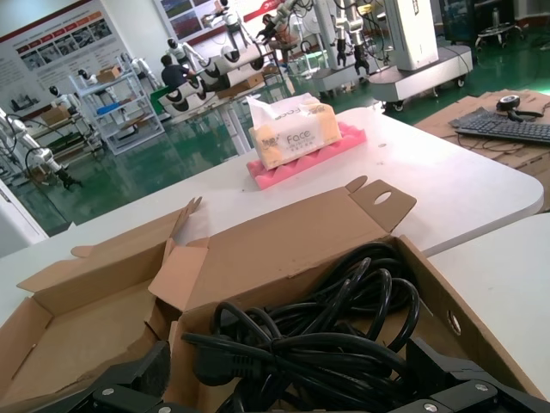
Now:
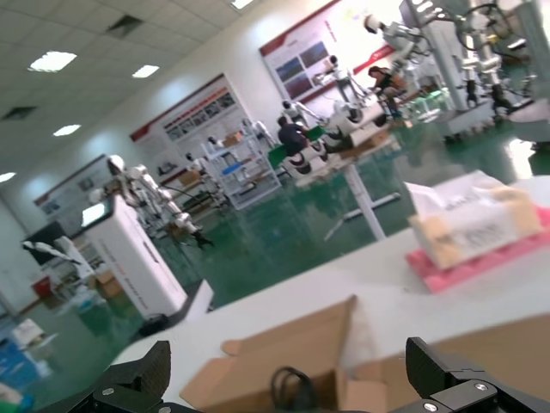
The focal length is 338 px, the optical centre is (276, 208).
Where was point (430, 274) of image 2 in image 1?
[260, 174]
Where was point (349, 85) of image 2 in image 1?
[239, 32]
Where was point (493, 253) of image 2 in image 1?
[307, 156]
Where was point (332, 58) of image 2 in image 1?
[223, 0]
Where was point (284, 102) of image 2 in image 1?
[170, 40]
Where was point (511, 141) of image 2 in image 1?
[370, 101]
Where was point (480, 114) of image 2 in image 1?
[349, 74]
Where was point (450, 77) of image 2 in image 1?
[327, 35]
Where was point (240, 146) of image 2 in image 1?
[118, 84]
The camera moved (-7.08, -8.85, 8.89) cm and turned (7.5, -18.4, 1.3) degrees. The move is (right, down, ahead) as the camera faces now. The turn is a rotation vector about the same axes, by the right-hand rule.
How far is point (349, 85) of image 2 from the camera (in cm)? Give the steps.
Same point in image 1: (239, 32)
Lens distortion: small
Corrected for the turn = (239, 32) rotated by (-7.5, 18.4, -1.3) degrees = (345, 83)
Disparity in x = 345 - 349 = -4 px, too small to triangulate
Depth ≈ 576.4 cm
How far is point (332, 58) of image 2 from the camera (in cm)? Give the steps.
Same point in image 1: (223, 0)
Lens distortion: small
Corrected for the turn = (223, 0) rotated by (-7.5, 18.4, -1.3) degrees = (329, 57)
Disparity in x = 329 - 332 = -3 px, too small to triangulate
Depth ≈ 586.3 cm
